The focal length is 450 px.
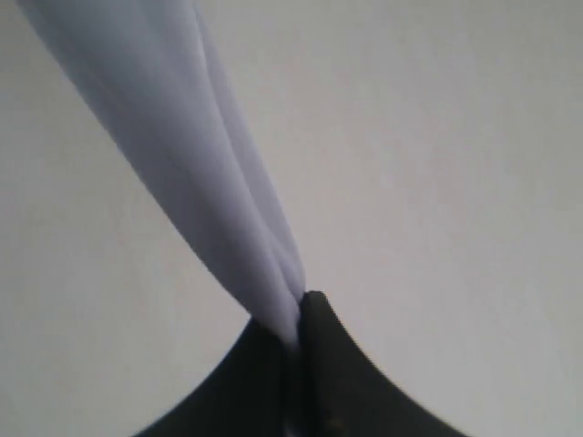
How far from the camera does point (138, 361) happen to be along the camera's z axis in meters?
0.363

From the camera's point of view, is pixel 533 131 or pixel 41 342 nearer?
pixel 41 342

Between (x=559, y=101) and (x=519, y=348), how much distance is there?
0.270 metres

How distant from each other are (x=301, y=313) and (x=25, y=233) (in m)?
0.302

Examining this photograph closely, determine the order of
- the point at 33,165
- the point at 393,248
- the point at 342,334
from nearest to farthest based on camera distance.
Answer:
the point at 342,334
the point at 33,165
the point at 393,248

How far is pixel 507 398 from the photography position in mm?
481

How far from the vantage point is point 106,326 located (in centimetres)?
35.4

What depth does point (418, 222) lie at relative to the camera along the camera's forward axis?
437mm

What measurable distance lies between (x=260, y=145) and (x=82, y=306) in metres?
0.189

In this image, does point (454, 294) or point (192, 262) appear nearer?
point (192, 262)

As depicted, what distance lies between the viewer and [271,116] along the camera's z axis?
38.2 cm

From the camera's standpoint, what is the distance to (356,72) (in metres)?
0.408

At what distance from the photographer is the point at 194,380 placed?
1.234ft

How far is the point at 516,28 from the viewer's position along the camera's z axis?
1.545 ft

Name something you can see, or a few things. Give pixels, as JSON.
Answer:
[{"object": "T-shirt", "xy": [182, 137]}]

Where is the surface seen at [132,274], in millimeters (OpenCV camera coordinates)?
(-124, 57, 357)

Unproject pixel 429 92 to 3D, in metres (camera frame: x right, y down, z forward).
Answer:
(0.135, -0.106, 0.437)

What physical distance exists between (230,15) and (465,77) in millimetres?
241
